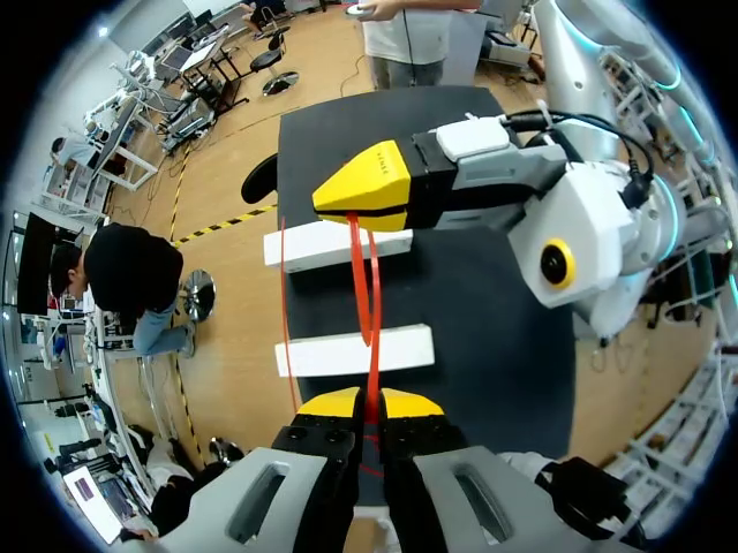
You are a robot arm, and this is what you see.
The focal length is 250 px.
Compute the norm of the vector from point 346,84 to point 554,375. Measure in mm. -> 2234 millimeters
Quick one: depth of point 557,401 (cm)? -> 43.9 centimeters
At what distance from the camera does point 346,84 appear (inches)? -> 58.6 inches
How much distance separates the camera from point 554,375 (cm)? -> 45.1 centimeters
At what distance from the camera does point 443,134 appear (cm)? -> 9.1 centimeters
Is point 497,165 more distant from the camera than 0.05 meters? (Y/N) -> Y
